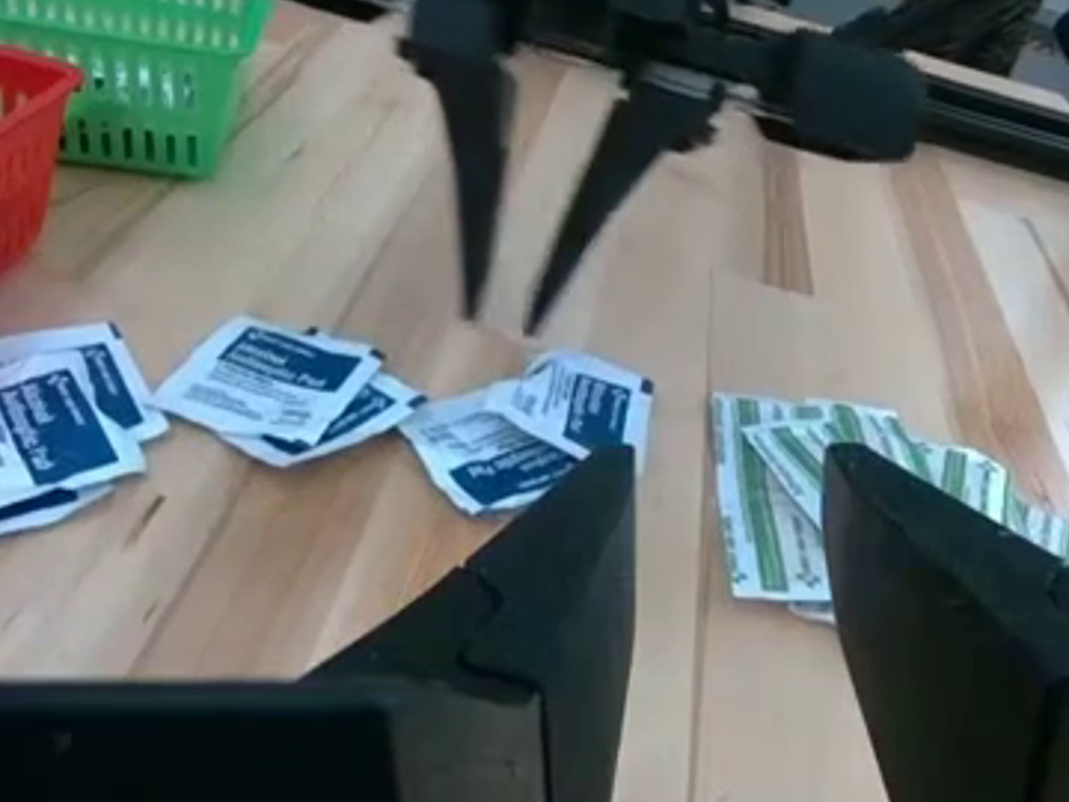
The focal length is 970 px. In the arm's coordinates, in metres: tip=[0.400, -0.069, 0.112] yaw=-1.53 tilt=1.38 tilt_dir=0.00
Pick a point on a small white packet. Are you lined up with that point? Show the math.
Small white packet: at (268, 381)
Spot straight below the gripper: below the picture
Gap right in the picture ≈ -0.098 m
Gap up in the picture ≈ 0.142 m
Picture right, in the arm's axes = (cos(yaw), sin(yaw)) = (cos(-1.53), sin(-1.53)) = (0.041, -0.999)
Picture up, in the arm's axes = (-sin(yaw), cos(yaw)) = (0.999, 0.041)
Move = gap right · picture right + gap up · picture up = -0.098 · (0.041, -0.999) + 0.142 · (0.999, 0.041) = (0.138, 0.104) m
New position = tip + move = (0.400, -0.069) + (0.138, 0.104) = (0.538, 0.035) m
Length of the move = √(0.138² + 0.104²) = 0.173 m
Lined up (within 0.02 m)? 0.173 ≥ 0.02, so no
